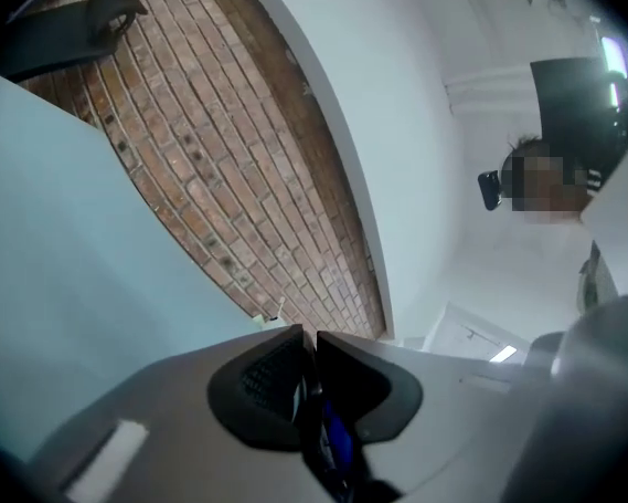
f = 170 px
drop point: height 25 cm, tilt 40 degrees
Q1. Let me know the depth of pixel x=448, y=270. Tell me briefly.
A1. I'd say 174.8 cm.

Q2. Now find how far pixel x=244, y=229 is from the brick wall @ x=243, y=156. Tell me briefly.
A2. About 24.8 cm, straight-line.

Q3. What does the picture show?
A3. A robot gripper's distorted view of a room with exposed brick, pale walls and a person with a blurred-out face on the right.

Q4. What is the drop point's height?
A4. 25 cm

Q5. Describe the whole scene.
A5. A wide-angle, tilted view shows a room with a section of exposed brick beside pale walls. A dark two-fingered gripper sits at the bottom centre over a grey surface. On the right, a person with a pixelated face is partly visible, with a dark panel and bright lights nearby.

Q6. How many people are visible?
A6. One person

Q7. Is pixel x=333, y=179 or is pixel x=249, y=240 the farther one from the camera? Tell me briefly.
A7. Pixel x=333, y=179 lies farther out.

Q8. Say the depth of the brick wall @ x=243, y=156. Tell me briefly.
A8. Approximately 47.5 cm.

